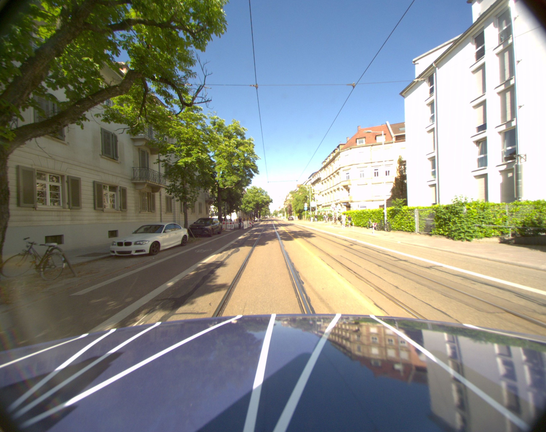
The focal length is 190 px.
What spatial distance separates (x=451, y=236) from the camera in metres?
10.7

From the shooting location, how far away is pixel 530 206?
10030 mm

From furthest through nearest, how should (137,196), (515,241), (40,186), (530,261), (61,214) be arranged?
(137,196) → (515,241) → (61,214) → (40,186) → (530,261)

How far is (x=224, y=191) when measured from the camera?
2217 cm

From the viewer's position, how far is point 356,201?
40.0 meters

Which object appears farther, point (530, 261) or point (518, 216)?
point (518, 216)

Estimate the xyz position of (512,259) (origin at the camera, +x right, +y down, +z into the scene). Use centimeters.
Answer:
(810, 140, 652)

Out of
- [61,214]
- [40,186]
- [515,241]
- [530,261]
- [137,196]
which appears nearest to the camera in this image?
[530,261]

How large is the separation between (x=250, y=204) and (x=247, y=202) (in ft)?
3.41

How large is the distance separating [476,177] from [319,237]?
44.2 feet

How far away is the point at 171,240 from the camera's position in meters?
9.70

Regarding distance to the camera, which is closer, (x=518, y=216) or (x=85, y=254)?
(x=85, y=254)

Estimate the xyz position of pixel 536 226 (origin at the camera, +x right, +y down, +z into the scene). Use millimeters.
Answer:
(13751, 410, 10046)

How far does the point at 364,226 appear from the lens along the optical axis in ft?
68.3

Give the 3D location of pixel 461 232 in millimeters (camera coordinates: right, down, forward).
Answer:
(9801, 751, 10012)

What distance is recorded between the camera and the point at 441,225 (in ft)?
37.4

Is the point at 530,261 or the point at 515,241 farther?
the point at 515,241

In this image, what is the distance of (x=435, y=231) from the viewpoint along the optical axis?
11778 millimetres

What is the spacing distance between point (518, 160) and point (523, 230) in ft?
16.9

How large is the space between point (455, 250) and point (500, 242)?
417cm

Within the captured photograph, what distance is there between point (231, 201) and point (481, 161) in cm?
2564

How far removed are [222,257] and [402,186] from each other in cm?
3512

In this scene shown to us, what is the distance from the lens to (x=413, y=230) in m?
13.7
